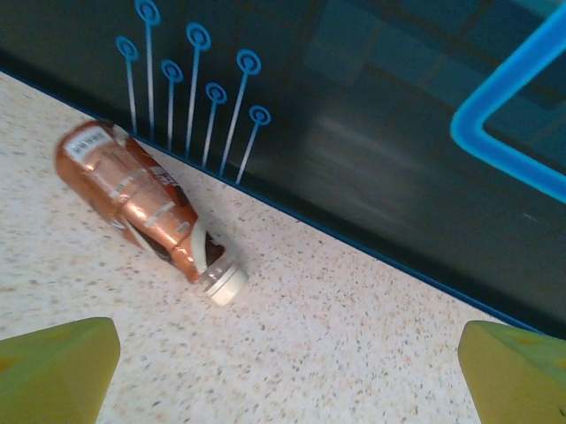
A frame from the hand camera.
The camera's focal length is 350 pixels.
For the log: distance between the table @ (x=354, y=336) and the spot at (x=407, y=339)?
A: 4.5in B: 3.0in C: 2.0in D: 6.7in
C: 2.0in
depth from camera for the spot at (x=72, y=37)
A: 10.4in B: 43.5in C: 5.1in D: 21.3in
A: 10.4in
Estimate the camera's range to the table @ (x=354, y=336).
A: 28.3in B: 44.4in C: 11.5in D: 18.1in
C: 11.5in
The spot at (x=227, y=87) or the spot at (x=221, y=239): which one is nearer the camera?
A: the spot at (x=227, y=87) B: the spot at (x=221, y=239)
A: the spot at (x=227, y=87)
Estimate the camera's range to the spot at (x=407, y=339).
A: 4.7in B: 7.5in C: 19.2in D: 12.0in
D: 12.0in
